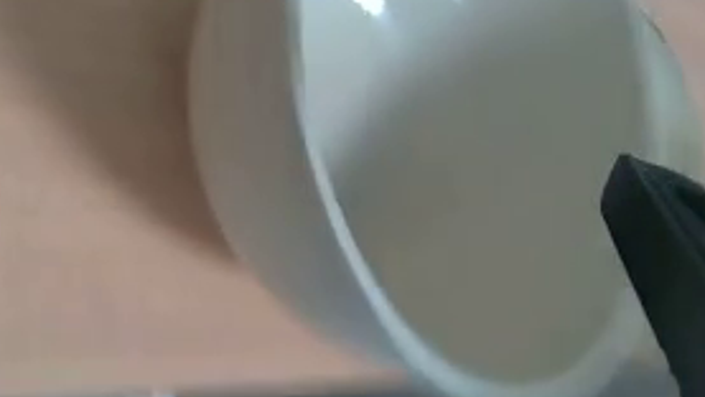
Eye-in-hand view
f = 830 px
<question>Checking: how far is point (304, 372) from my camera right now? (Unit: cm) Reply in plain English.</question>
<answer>Measured from the camera, point (304, 372) is 21.4 cm away.</answer>
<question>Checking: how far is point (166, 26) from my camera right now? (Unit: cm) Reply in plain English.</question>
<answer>Measured from the camera, point (166, 26) is 19.1 cm away.</answer>
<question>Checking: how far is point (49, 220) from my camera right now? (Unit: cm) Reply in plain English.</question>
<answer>Measured from the camera, point (49, 220) is 16.1 cm away.</answer>
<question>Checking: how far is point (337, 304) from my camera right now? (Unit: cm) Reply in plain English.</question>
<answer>Measured from the camera, point (337, 304) is 15.7 cm away.</answer>
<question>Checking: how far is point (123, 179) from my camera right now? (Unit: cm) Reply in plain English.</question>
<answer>Measured from the camera, point (123, 179) is 17.6 cm away.</answer>
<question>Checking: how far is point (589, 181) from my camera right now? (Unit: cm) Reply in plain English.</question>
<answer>Measured from the camera, point (589, 181) is 22.7 cm away.</answer>
